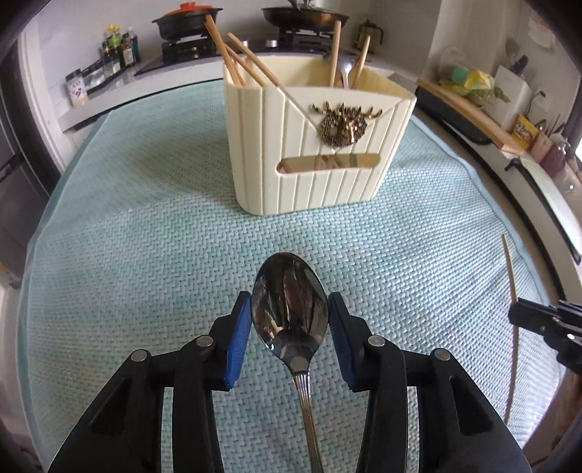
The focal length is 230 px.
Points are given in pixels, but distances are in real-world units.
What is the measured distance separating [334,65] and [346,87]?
0.030 metres

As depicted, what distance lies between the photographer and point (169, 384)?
0.061 m

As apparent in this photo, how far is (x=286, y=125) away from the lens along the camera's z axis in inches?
5.66

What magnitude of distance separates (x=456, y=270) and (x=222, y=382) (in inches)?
9.89

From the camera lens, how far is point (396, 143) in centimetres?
18.2

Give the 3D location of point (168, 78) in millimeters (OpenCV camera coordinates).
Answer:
(-302, -397, 402)

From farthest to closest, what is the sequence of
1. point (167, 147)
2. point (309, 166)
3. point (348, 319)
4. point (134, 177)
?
point (167, 147), point (134, 177), point (309, 166), point (348, 319)

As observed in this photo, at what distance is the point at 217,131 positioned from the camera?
0.312 m

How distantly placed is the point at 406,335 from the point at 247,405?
0.138 metres

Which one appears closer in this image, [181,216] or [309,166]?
[309,166]

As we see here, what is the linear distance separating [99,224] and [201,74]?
1.500 ft

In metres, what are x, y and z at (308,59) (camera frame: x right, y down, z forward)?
(0.020, -0.203, 0.201)

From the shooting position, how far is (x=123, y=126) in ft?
1.099

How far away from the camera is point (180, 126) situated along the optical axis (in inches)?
12.60

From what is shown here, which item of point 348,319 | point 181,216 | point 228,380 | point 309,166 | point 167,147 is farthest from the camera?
point 167,147

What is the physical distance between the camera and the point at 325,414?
0.125m

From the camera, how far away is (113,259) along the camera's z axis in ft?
0.586

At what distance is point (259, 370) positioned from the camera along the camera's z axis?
0.143m

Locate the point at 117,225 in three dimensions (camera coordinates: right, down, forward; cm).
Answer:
(-19.2, -1.3, 19.9)

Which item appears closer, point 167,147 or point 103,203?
point 103,203

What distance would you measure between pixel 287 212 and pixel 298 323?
0.449 ft

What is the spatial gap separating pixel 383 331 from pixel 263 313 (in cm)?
11.2

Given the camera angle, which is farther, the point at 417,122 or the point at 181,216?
the point at 417,122
